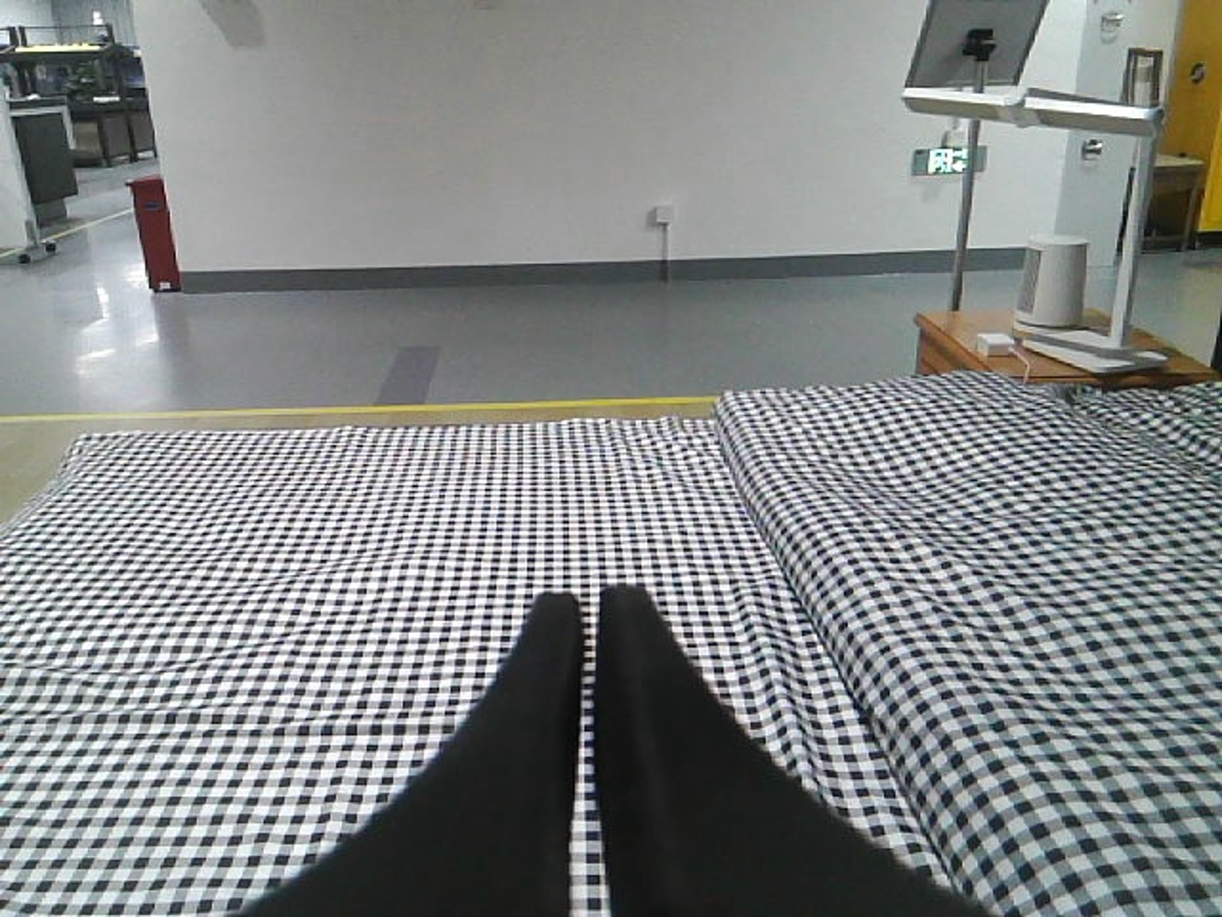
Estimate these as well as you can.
(1) What size is the white cylinder along its longest edge?
A: 0.2 m
B: 0.1 m
Solution: A
(2) Which is nearer to us in this shot, the white desk lamp or the white cylinder?
A: the white desk lamp
B: the white cylinder
Solution: A
